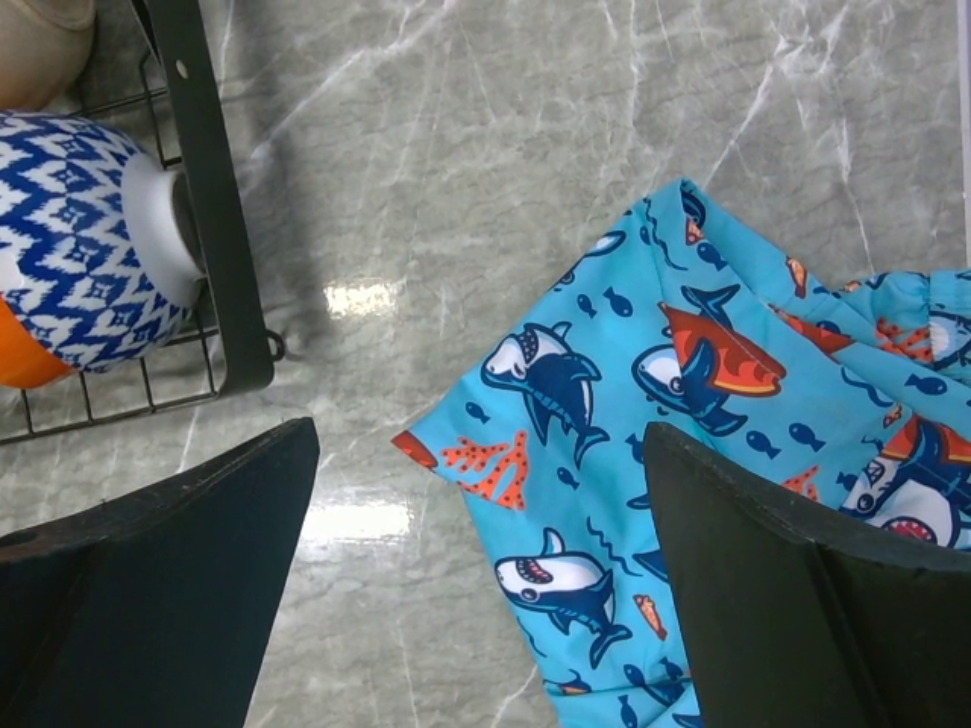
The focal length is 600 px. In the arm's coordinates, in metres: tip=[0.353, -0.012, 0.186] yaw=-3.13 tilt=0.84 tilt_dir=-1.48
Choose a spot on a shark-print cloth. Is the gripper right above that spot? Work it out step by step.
Shark-print cloth: pixel (686, 325)
Where the gripper would land: (516, 387)
Offset right in the picture ≈ 0.080 m
Offset up in the picture ≈ 0.030 m
Picture right, in the arm's axes = (cos(yaw), sin(yaw)) = (cos(-3.13), sin(-3.13)) = (-1.000, -0.012)
Picture up, in the arm's axes = (-sin(yaw), cos(yaw)) = (0.012, -1.000)
Move = offset right · picture right + offset up · picture up = 0.080 · (-1.000, -0.012) + 0.030 · (0.012, -1.000) = (-0.080, -0.031) m
New position = tip + move = (0.353, -0.012) + (-0.080, -0.031) = (0.273, -0.043) m
Distance to move = √((-0.080)² + (-0.031)²) = 0.086 m
Lined up (within 0.02 m)? 0.086 ≥ 0.02, so no
